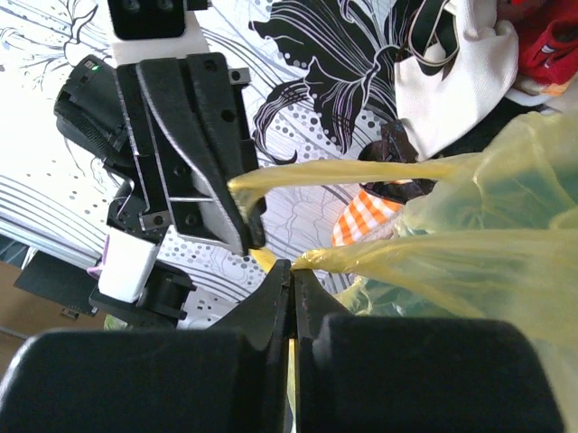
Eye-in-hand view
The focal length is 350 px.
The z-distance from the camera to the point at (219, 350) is 3.3 cm.
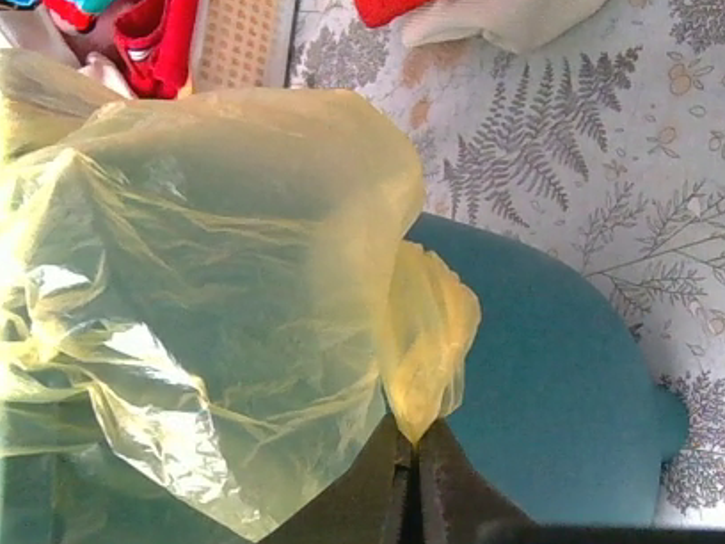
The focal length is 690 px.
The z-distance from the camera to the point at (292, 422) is 13.7 cm.
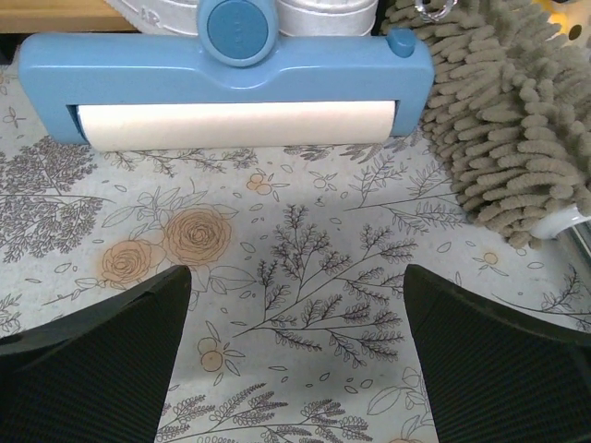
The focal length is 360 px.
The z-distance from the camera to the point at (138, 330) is 10.0 cm.
